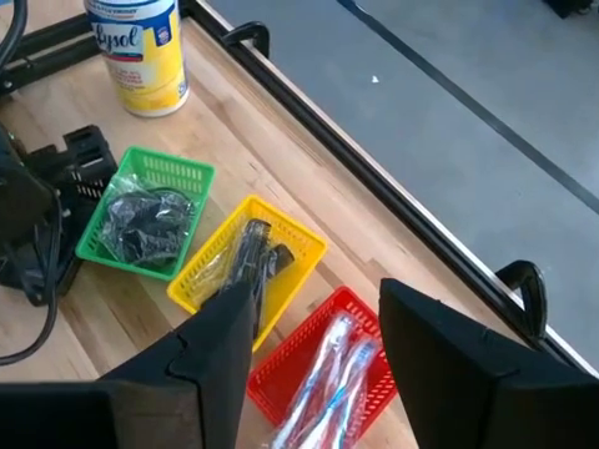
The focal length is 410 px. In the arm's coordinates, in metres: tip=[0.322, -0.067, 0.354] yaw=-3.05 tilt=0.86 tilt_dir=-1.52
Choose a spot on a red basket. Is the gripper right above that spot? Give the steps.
Red basket: pixel (277, 376)
Where the gripper would land: (275, 404)
Offset right in the picture ~ 0.002 m
Offset up in the picture ~ 0.029 m
Picture right, in the arm's axes = (cos(yaw), sin(yaw)) = (cos(-3.05), sin(-3.05)) = (-0.996, -0.091)
Picture up, in the arm's axes = (-sin(yaw), cos(yaw)) = (0.091, -0.996)
Move = offset right * picture right + offset up * picture up = 0.002 * (-0.996, -0.091) + 0.029 * (0.091, -0.996) = (0.001, -0.029) m
Goal = tip + move = (0.322, -0.067) + (0.001, -0.029) = (0.323, -0.096) m
Distance to move = sqrt(0.001**2 + (-0.029)**2) = 0.029 m
Lined up (within 0.02 m)? 0.029 >= 0.02, so no
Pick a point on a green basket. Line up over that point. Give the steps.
Green basket: pixel (185, 175)
Where the gripper would land: (275, 404)
Offset right in the picture ~ -0.119 m
Offset up in the picture ~ 0.263 m
Picture right, in the arm's axes = (cos(yaw), sin(yaw)) = (cos(-3.05), sin(-3.05)) = (-0.996, -0.091)
Picture up, in the arm's axes = (-sin(yaw), cos(yaw)) = (0.091, -0.996)
Move = offset right * picture right + offset up * picture up = -0.119 * (-0.996, -0.091) + 0.263 * (0.091, -0.996) = (0.142, -0.251) m
Goal = tip + move = (0.322, -0.067) + (0.142, -0.251) = (0.464, -0.318) m
Distance to move = sqrt(0.142**2 + (-0.251)**2) = 0.288 m
Already lined up (within 0.02 m)? 0.288 >= 0.02, so no
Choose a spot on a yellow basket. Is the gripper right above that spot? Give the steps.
Yellow basket: pixel (291, 235)
Where the gripper would land: (275, 404)
Offset right in the picture ~ 0.015 m
Offset up in the picture ~ 0.185 m
Picture right, in the arm's axes = (cos(yaw), sin(yaw)) = (cos(-3.05), sin(-3.05)) = (-0.996, -0.091)
Picture up, in the arm's axes = (-sin(yaw), cos(yaw)) = (0.091, -0.996)
Move = offset right * picture right + offset up * picture up = 0.015 * (-0.996, -0.091) + 0.185 * (0.091, -0.996) = (0.002, -0.186) m
Goal = tip + move = (0.322, -0.067) + (0.002, -0.186) = (0.324, -0.253) m
Distance to move = sqrt(0.002**2 + (-0.186)**2) = 0.186 m
Lined up (within 0.02 m)? 0.186 >= 0.02, so no
